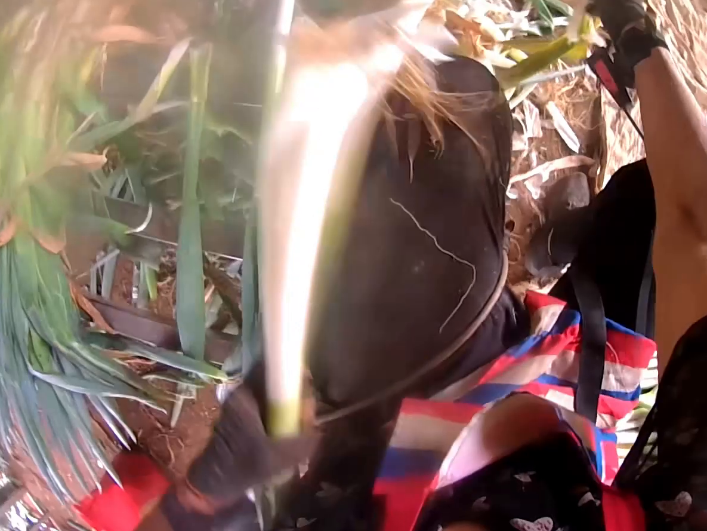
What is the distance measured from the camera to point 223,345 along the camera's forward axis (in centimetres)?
43.8

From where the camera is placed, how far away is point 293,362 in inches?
10.30

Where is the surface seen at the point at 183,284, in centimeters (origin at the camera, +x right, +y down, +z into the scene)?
(-19.9, 2.5, 39.7)

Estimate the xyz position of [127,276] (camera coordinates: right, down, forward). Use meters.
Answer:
(-0.540, 0.038, 0.758)

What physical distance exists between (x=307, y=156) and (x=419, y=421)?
211 mm

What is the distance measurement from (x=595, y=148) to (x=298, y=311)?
808 millimetres

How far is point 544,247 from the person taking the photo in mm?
725

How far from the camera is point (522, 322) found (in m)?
0.366

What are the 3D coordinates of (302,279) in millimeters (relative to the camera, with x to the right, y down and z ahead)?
(-35, 10, 253)

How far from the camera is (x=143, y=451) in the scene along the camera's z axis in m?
0.866

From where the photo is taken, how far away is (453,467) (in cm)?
19.7

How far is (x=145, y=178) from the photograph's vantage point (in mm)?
699

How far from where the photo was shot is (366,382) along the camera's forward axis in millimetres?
358

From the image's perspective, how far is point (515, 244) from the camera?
741 mm
